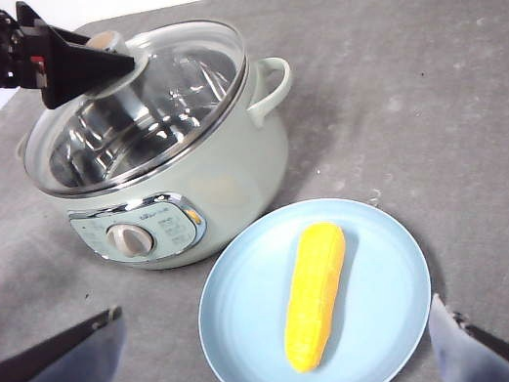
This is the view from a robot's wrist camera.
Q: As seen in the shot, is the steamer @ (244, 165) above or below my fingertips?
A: Above.
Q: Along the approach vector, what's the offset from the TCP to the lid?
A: 425 mm.
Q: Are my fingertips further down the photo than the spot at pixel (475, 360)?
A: Nope.
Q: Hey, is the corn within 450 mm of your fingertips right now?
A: Yep.
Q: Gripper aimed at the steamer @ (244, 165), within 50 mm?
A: Yep.
